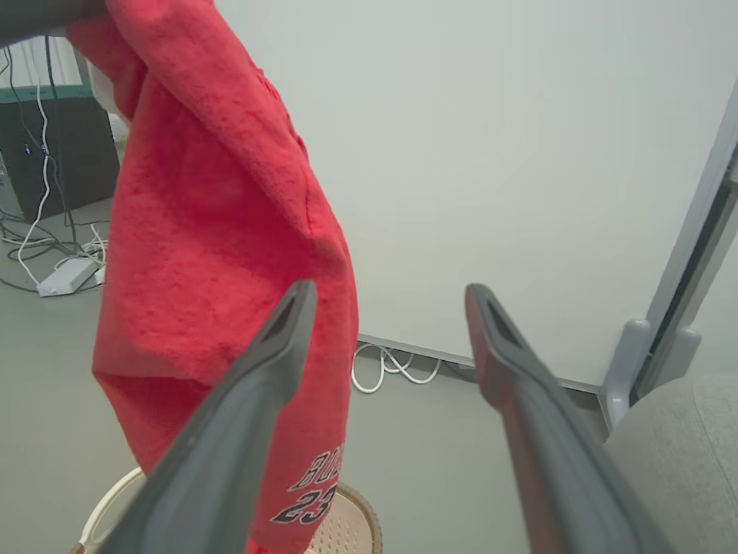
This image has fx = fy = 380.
- distance from camera to the dark computer tower @ (x=55, y=145)?
A) 77.2 centimeters B) 38.1 centimeters C) 156.5 centimeters D) 317.4 centimeters
- C)
- Depth reading at the point at (x=476, y=458)?
A) 97.9 centimeters B) 144.5 centimeters C) 45.0 centimeters D) 66.4 centimeters
- D)
- ok so the point at (x=207, y=48) and the point at (x=701, y=168), which one is further away from the camera in this shot
A) the point at (x=701, y=168) B) the point at (x=207, y=48)
- A)
